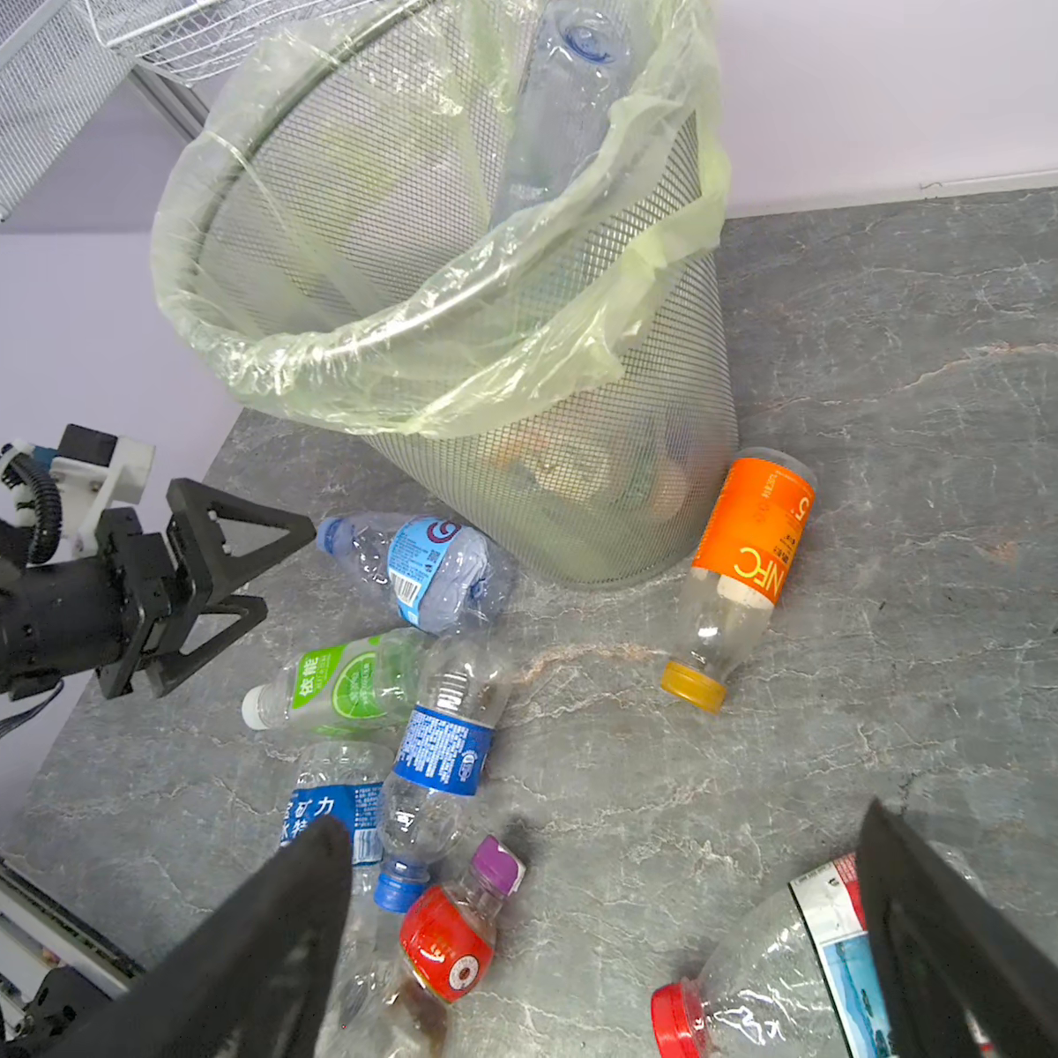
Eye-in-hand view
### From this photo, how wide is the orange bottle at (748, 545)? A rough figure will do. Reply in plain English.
It's about 5 centimeters across.

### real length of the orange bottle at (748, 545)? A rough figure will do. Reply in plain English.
16 centimeters or so.

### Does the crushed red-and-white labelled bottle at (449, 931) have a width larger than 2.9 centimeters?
Yes.

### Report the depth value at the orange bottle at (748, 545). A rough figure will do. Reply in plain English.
Somewhere near 37 centimeters.

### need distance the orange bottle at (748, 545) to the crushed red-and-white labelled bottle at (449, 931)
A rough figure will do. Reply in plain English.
It's about 27 centimeters.

